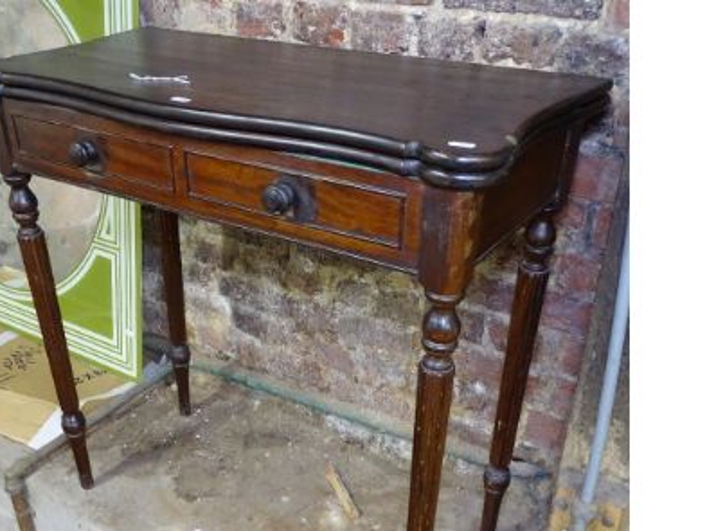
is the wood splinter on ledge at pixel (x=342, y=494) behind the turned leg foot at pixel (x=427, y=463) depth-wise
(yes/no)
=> Yes
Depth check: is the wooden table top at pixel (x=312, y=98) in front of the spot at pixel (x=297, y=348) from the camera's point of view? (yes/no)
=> Yes
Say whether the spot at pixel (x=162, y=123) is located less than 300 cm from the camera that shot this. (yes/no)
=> Yes
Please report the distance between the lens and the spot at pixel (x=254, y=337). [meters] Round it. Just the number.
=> 2.59
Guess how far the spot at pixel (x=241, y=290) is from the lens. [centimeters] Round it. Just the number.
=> 255
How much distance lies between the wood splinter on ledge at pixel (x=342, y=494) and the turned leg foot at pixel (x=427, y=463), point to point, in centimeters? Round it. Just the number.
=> 58
